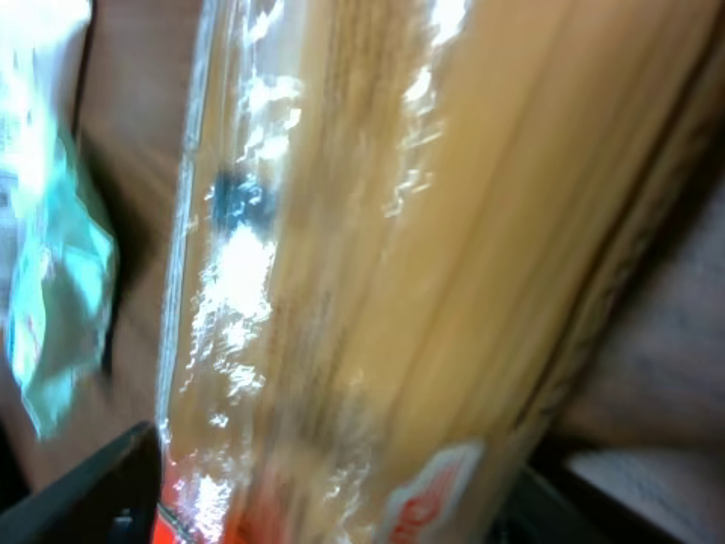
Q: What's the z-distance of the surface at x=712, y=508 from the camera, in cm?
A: 7.6
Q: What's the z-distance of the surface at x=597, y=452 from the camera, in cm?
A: 8.6
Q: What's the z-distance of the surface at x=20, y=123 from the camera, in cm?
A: 20.1
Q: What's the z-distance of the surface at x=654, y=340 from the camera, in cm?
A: 7.8
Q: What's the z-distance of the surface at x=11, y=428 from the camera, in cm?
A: 40.5
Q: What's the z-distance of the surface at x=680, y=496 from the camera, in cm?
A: 7.9
